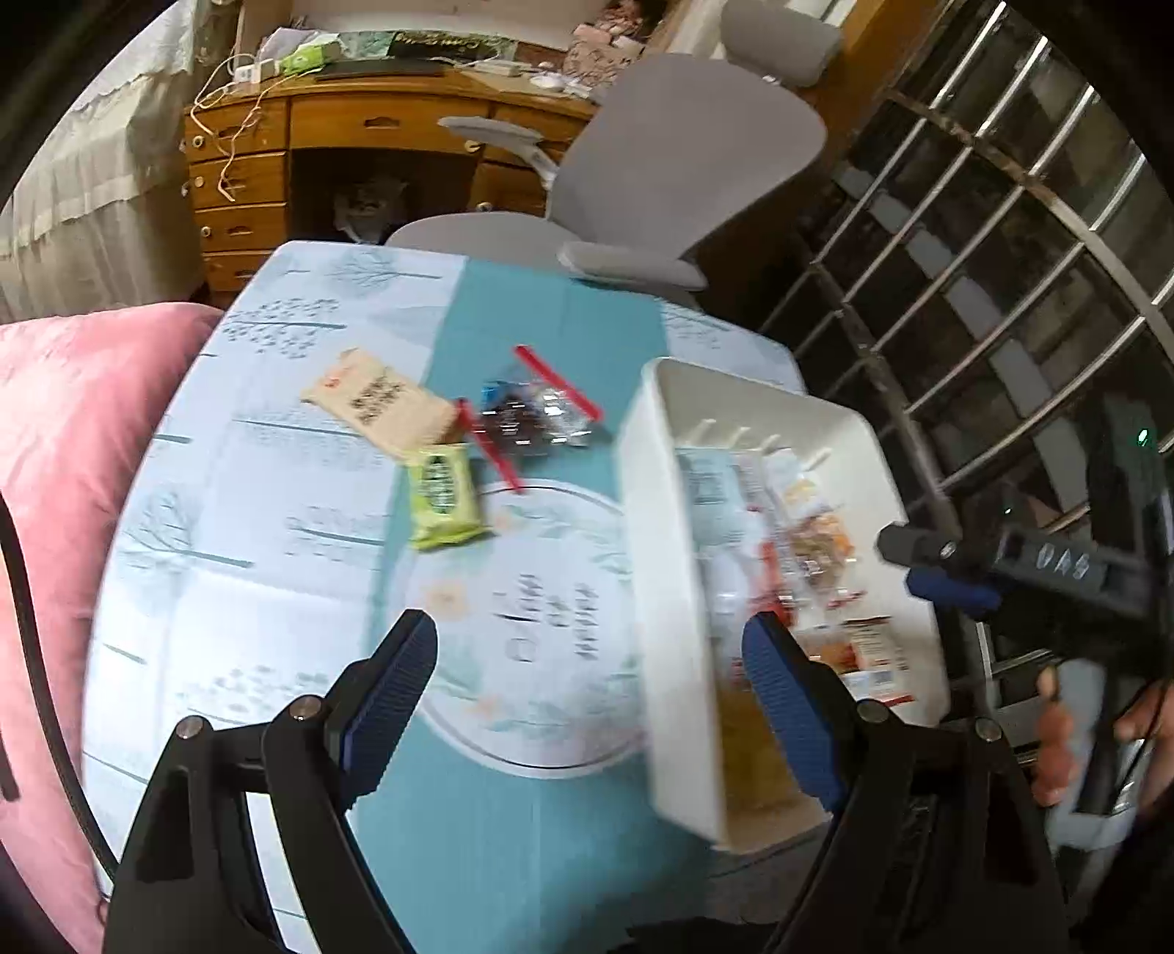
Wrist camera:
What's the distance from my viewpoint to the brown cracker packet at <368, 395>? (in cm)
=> Close to 30.8 cm.
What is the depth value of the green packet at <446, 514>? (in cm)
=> 28.2 cm from the camera.
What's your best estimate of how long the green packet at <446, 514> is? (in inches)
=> About 2.6 in.
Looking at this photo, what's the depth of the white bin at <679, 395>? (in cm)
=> The white bin at <679, 395> sits about 34.9 cm away.
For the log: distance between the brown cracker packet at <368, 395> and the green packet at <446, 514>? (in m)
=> 0.117 m or so.
